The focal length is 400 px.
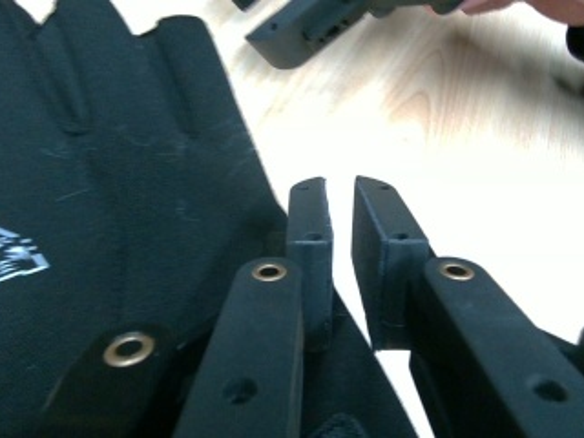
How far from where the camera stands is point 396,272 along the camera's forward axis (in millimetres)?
82

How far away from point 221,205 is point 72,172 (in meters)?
0.05

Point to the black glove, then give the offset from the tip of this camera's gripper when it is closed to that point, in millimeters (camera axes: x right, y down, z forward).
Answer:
(62,183), offset (-89, -13, 20)

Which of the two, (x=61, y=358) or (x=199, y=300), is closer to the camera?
(x=61, y=358)

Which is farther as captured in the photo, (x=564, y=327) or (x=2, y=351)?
(x=564, y=327)

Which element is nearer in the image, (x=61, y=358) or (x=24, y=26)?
(x=61, y=358)

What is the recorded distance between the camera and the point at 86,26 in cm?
16.5

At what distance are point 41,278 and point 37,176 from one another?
3.6 cm

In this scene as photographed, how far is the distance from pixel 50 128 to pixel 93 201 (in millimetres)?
32

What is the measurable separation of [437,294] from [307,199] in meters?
0.04

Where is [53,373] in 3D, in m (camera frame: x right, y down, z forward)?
(-0.060, 0.039, 0.103)

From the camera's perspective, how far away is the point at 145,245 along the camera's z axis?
0.431 ft

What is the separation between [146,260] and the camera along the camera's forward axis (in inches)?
5.08

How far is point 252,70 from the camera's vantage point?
17.7 cm

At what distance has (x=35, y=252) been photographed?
0.378 feet

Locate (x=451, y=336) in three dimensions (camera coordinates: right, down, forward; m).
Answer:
(0.025, 0.019, 0.061)

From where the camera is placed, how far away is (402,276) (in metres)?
0.08

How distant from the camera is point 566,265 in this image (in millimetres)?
178
